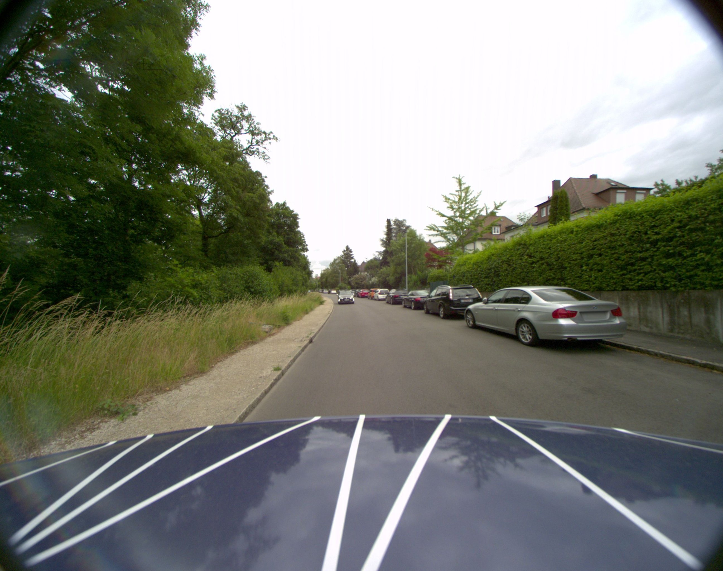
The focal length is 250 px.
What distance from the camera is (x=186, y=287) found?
744 cm

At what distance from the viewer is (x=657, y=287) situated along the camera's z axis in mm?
6235

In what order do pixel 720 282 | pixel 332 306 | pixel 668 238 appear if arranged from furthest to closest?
1. pixel 332 306
2. pixel 668 238
3. pixel 720 282

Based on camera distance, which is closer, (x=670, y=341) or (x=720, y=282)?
(x=720, y=282)

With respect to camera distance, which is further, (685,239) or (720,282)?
(685,239)

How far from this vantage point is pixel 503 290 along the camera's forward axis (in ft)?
41.1

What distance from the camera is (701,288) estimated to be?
540 cm

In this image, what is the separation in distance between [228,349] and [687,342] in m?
10.3

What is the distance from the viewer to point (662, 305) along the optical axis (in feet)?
20.0

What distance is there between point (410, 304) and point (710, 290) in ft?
43.6

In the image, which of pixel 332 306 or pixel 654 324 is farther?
pixel 332 306

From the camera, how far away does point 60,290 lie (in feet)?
26.2

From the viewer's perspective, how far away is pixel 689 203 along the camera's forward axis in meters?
5.88

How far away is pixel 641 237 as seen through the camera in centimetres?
671

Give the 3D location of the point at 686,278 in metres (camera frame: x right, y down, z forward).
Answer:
(7.35, -0.23, 5.77)

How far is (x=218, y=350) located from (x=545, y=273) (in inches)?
464

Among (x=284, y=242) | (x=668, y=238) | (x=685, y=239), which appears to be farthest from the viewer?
(x=284, y=242)

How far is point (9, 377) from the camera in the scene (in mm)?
2884

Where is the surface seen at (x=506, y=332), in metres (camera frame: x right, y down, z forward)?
(3.84, 1.18, 6.79)

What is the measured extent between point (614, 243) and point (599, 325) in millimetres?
3539

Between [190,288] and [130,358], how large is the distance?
386 cm

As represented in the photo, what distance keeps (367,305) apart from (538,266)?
54.0ft

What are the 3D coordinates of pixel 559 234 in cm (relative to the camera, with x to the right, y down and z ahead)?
(754, -206, 971)
